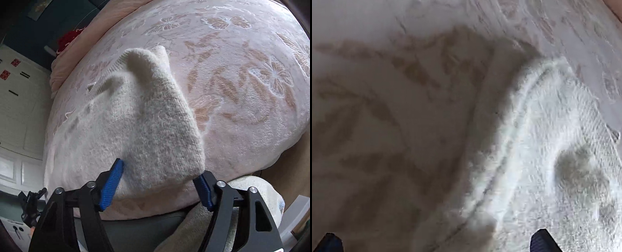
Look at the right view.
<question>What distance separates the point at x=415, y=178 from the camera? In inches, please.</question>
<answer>5.4 inches</answer>
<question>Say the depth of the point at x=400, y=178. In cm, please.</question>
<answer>13.3 centimeters</answer>
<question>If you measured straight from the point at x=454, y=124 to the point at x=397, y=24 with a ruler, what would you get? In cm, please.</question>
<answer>7.5 centimeters</answer>
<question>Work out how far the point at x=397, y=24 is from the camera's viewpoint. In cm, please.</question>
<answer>16.6 centimeters</answer>
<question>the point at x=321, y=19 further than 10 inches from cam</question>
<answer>nope</answer>
